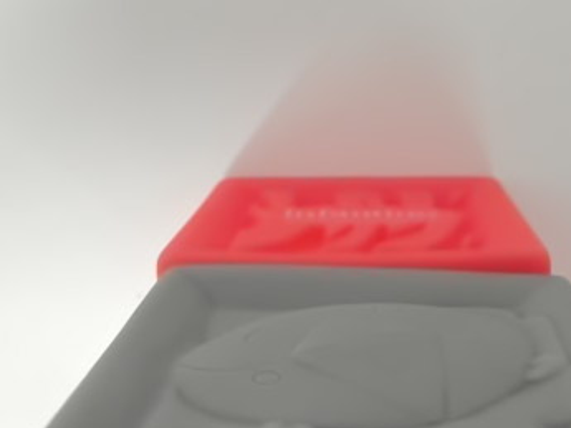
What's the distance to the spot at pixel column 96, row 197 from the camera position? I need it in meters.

Depth: 0.170 meters.

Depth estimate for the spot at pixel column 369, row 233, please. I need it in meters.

Looks like 0.130 meters.

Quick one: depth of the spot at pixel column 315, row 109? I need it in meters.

Its depth is about 0.161 meters.

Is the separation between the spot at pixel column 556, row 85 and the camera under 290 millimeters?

Yes

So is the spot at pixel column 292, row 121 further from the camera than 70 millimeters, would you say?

Yes

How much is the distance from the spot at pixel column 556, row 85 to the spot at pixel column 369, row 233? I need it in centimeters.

Straight line: 5.3 centimeters.

